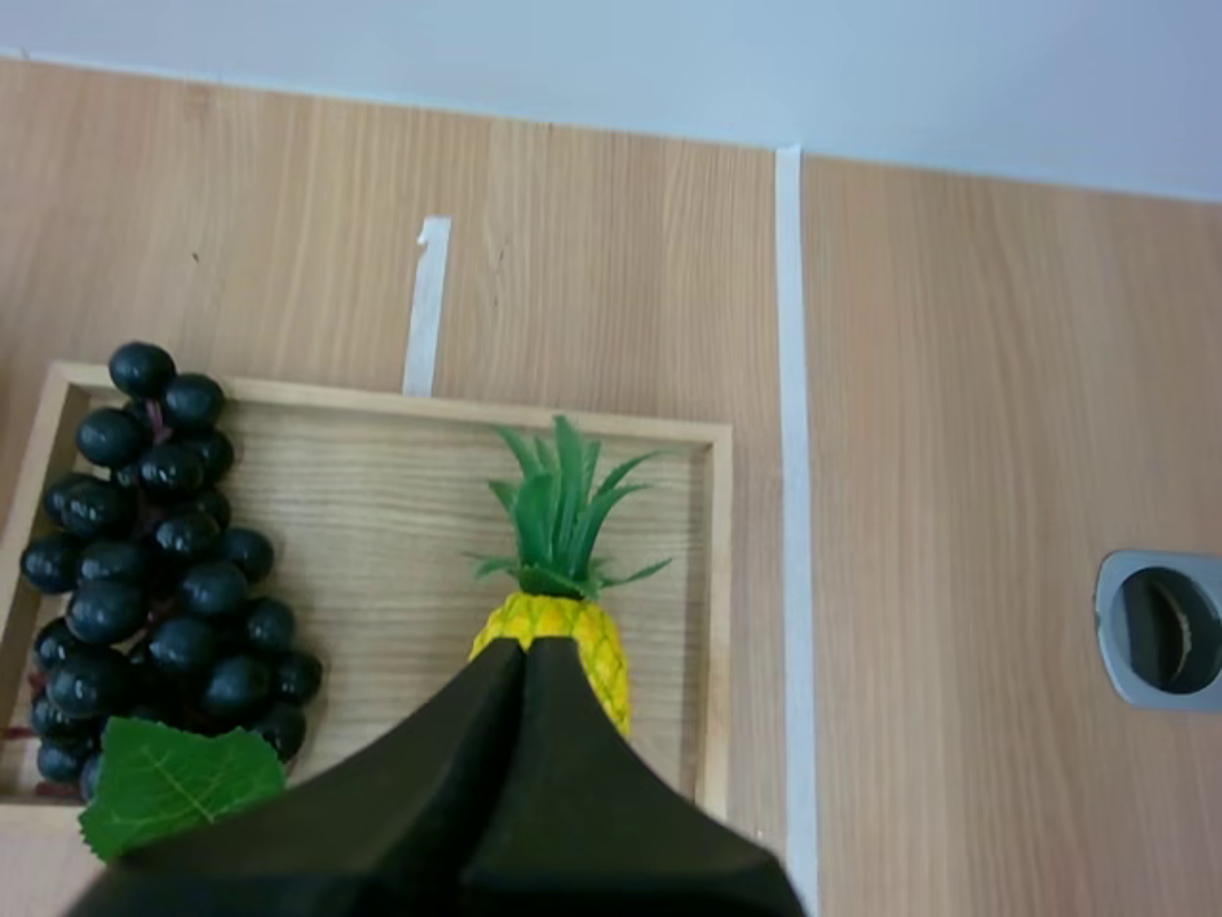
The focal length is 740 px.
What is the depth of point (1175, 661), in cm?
32.4
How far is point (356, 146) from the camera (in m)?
0.338
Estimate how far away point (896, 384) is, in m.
0.341
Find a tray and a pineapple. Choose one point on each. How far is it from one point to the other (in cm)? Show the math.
Tray: pixel (363, 482), depth ~ 29.4 cm
Pineapple: pixel (558, 511), depth ~ 24.9 cm
Difference in the image plane ~ 8.1 cm
Depth difference = 29.4 - 24.9 = 4.5 cm
Distance = sqrt(difference in the image plane**2 + depth difference**2) = sqrt(8.1**2 + 4.5**2) = 9.3 cm
